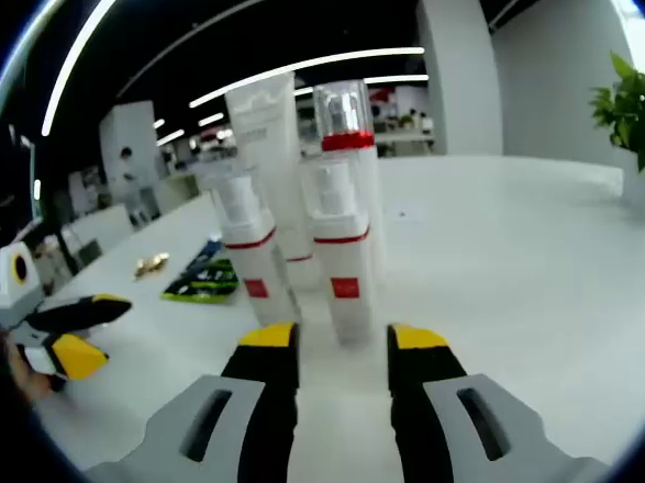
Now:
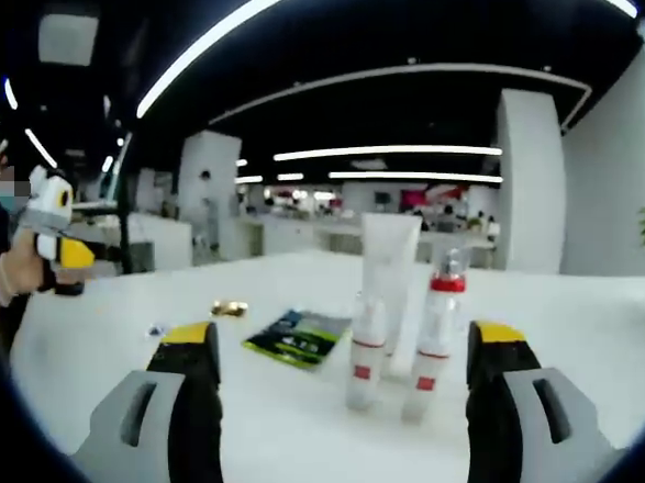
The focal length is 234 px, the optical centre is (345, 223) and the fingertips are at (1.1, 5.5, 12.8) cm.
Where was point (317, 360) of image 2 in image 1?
[232, 288]
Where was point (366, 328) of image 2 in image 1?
[237, 222]
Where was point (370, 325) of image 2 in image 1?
[240, 215]
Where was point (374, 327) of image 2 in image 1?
[245, 217]
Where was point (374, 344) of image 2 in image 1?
[252, 241]
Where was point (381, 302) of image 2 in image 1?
[246, 176]
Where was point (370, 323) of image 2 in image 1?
[240, 212]
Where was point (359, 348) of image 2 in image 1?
[240, 254]
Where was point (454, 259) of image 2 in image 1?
[347, 106]
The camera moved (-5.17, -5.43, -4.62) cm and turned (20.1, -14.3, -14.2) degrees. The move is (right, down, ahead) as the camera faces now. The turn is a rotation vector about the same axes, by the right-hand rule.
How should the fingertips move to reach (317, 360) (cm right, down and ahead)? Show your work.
Same point in image 1: (232, 288)
Lens distortion: too large to triangulate
Estimated depth ≈ 26.0 cm
Right of the camera ≈ -3.6 cm
Down from the camera ≈ 17.6 cm
Offset = (right, down, depth) − fingertips = (-3.6, 17.6, 26.0) − (1.1, 5.5, 12.8) = (-4.7, 12.1, 13.2) cm
Between the fingers? no
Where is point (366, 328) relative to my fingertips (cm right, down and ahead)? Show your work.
Same point in image 1: (237, 222)
Lens distortion: too large to triangulate
Estimated depth ≈ 17.4 cm
Right of the camera ≈ 1.7 cm
Down from the camera ≈ 8.5 cm
Offset = (right, down, depth) − fingertips = (1.7, 8.5, 17.4) − (1.1, 5.5, 12.8) = (0.6, 3.0, 4.6) cm
Between the fingers? no
